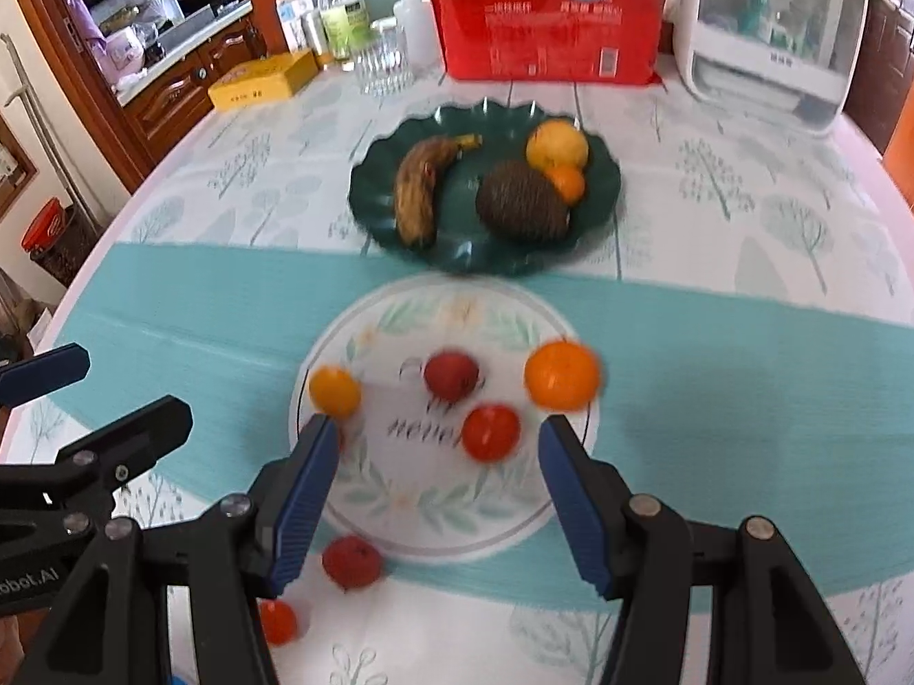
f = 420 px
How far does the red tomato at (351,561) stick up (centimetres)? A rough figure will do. 3 cm
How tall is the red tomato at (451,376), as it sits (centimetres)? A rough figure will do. 3 cm
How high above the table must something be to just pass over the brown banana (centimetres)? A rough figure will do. 4 cm
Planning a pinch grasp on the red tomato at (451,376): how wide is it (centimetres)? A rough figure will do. 3 cm
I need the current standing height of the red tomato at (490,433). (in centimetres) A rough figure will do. 3 cm
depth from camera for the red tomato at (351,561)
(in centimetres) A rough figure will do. 19 cm
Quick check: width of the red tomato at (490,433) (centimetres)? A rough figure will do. 3 cm
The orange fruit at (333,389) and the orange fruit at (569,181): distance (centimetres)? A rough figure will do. 24 cm
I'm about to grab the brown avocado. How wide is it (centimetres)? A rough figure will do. 7 cm
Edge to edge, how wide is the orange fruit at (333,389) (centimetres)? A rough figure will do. 4 cm
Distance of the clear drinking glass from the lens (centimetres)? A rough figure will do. 49 cm
